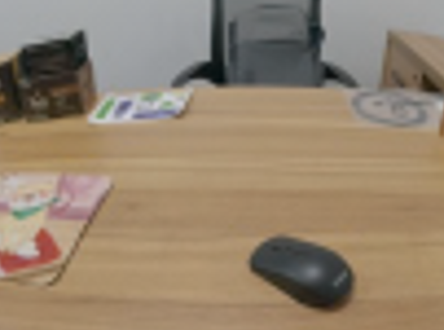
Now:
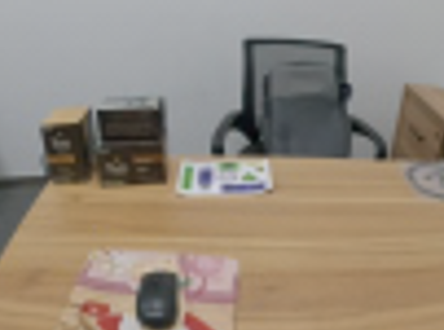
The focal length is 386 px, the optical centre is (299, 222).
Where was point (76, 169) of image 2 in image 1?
[8, 108]
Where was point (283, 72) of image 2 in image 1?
[249, 17]
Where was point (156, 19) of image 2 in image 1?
out of view
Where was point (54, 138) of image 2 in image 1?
out of view
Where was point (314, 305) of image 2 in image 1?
[173, 225]
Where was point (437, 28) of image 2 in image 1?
out of view
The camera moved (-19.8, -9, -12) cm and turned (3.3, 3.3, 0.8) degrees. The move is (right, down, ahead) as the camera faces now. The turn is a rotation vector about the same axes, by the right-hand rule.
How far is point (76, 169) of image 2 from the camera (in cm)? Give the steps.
Match in image 1: (8, 108)
Lens distortion: too large to triangulate
Depth by eye: about 72.1 cm
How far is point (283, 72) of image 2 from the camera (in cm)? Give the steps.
Match in image 1: (249, 17)
Lens distortion: too large to triangulate
Depth by eye: about 137.9 cm
